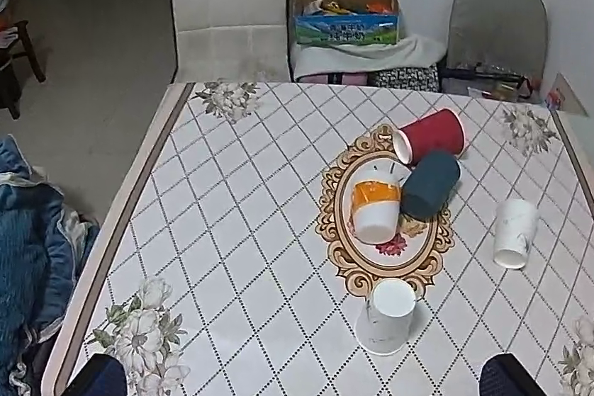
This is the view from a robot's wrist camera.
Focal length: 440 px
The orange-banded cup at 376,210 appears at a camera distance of 23.2 in.
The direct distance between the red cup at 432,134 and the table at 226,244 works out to 14.7 in.
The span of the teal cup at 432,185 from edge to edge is 2.9 in.
